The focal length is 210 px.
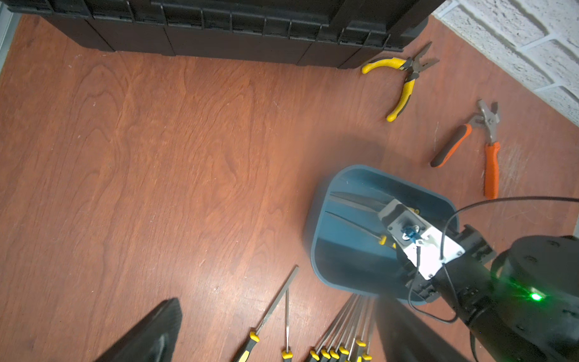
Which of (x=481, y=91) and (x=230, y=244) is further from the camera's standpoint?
(x=481, y=91)

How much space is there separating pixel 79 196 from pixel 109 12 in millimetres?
208

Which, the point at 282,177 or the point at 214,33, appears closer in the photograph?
the point at 214,33

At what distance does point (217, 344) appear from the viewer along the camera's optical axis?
31.8cm

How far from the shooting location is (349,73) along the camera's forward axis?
1.197ft

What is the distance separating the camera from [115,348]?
6.0cm

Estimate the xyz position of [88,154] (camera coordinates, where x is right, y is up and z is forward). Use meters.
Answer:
(-0.260, 0.033, 0.263)

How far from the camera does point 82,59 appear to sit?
0.258 metres

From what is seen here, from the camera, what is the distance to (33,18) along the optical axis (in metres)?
0.243

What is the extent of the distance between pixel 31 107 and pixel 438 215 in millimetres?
599

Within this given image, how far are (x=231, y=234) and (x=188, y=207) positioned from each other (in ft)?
0.239

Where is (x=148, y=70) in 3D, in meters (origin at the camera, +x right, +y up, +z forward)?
(-0.190, 0.139, 0.279)

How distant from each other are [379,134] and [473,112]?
0.751 ft

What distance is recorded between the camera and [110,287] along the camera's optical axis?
0.274 metres

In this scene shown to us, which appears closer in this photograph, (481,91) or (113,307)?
(113,307)

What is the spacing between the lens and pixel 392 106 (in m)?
0.394

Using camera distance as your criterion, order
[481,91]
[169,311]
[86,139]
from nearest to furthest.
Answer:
1. [169,311]
2. [86,139]
3. [481,91]

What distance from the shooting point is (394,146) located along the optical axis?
1.303 ft

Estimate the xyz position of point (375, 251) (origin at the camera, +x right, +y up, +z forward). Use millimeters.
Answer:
(153, -119, 387)

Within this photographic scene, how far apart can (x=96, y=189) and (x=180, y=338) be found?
0.754 feet

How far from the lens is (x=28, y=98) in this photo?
0.243 metres

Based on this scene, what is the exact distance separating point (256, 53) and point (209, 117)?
0.105 m

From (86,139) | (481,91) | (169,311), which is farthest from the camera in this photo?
(481,91)
